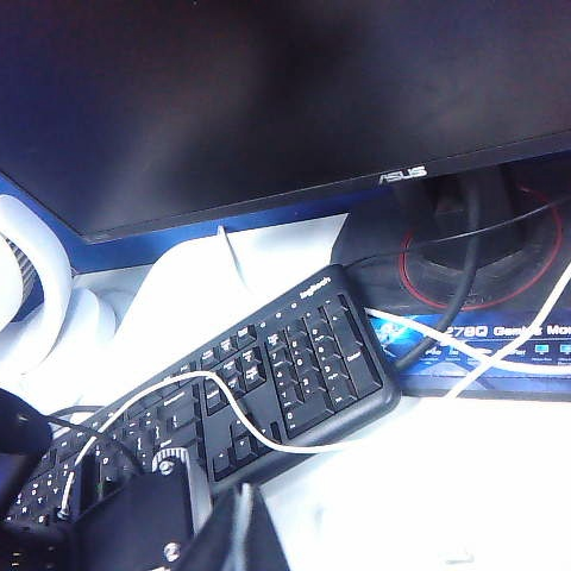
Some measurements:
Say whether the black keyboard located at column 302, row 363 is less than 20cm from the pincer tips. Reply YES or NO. NO.
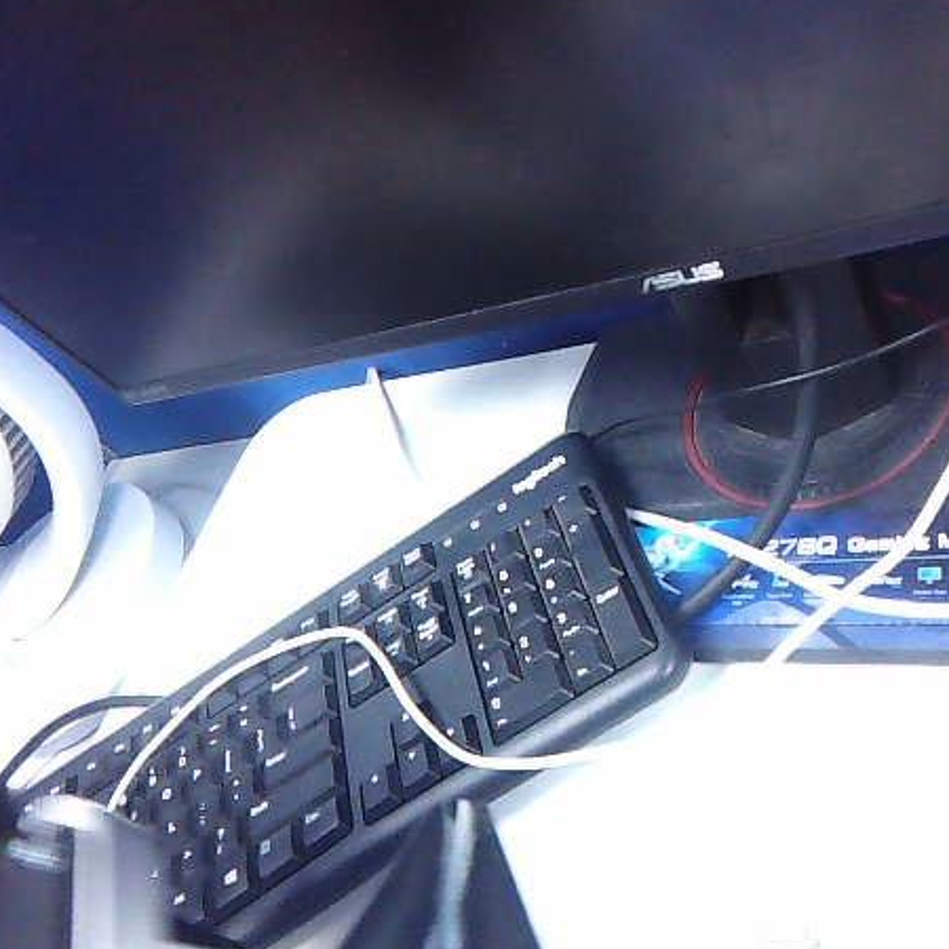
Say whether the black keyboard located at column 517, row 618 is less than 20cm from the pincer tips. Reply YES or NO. NO.
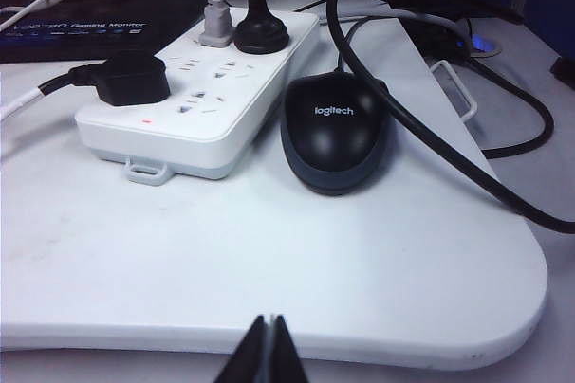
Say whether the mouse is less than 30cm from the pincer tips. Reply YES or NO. YES.
